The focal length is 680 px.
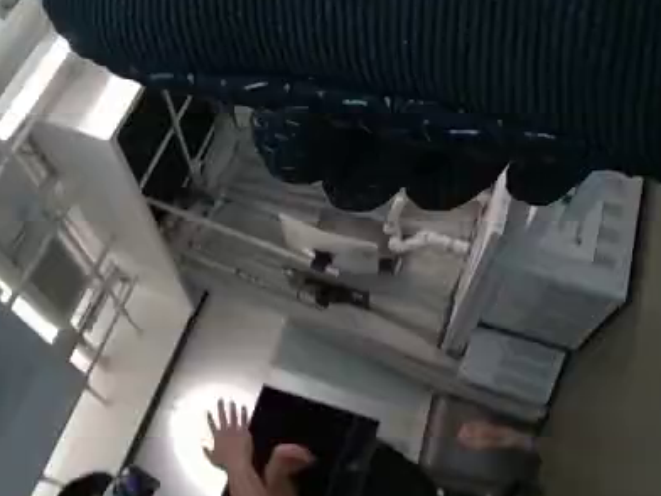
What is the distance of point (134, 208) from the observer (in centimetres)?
371.6

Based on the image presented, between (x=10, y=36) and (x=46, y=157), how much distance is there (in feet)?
2.189

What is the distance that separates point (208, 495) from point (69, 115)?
88.84 inches

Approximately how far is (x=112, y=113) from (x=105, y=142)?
15.1 centimetres

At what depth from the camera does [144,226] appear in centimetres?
387.4

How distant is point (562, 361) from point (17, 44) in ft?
10.661

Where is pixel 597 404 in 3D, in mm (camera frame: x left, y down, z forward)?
(-1250, 730, 3089)

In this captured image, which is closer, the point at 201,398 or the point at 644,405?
the point at 644,405

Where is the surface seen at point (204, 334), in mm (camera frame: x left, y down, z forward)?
(799, 557, 4352)

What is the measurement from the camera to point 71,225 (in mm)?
3986

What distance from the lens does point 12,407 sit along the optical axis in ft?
11.128

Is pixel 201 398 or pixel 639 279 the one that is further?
pixel 201 398

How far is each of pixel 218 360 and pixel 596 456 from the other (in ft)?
7.677

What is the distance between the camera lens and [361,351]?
4.194 metres

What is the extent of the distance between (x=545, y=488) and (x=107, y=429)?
2584mm

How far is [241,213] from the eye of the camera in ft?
14.429

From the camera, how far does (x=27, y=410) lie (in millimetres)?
3434

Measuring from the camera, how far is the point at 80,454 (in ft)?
13.425

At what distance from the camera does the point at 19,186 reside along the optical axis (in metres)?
3.453

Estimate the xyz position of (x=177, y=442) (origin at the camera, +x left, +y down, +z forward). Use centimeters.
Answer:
(92.2, 118.1, 410.5)
